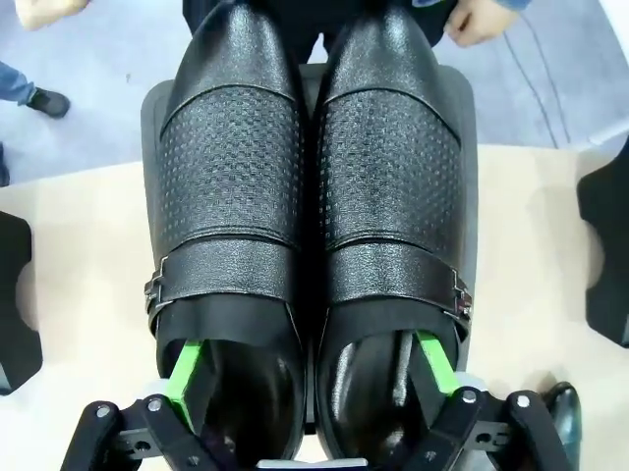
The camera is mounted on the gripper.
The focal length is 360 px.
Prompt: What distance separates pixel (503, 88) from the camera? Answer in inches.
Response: 44.1

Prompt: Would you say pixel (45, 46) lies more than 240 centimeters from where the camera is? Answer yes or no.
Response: No

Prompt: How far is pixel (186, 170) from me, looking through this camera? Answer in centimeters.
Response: 14.3

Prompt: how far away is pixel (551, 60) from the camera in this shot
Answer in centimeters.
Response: 113.4

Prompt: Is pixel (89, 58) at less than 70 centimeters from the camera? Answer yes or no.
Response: No

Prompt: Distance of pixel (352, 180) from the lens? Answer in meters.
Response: 0.141

